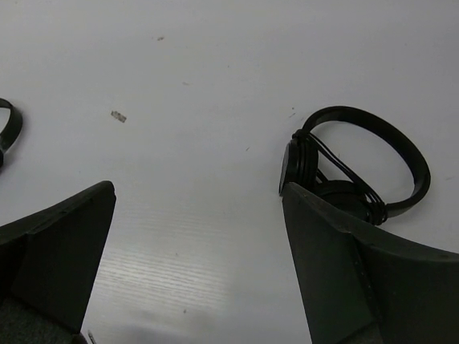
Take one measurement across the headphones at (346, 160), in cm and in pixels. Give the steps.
Real size ≈ 15.4 cm
Edges: (289, 142), (428, 187)
Size in the image = sqrt((428 - 289)^2 + (187 - 142)^2) = 146 px
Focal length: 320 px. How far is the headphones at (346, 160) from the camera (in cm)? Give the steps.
Distance from the camera = focal length * real size / size in the image = 320 * 15.4 / 146 = 33.8 cm
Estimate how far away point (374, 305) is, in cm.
6.8
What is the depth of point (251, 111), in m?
0.449
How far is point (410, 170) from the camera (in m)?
0.371
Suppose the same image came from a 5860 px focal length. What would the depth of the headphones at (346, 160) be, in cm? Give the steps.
Distance from the camera = focal length * real size / size in the image = 5860 * 15.4 / 146 = 618.1 cm
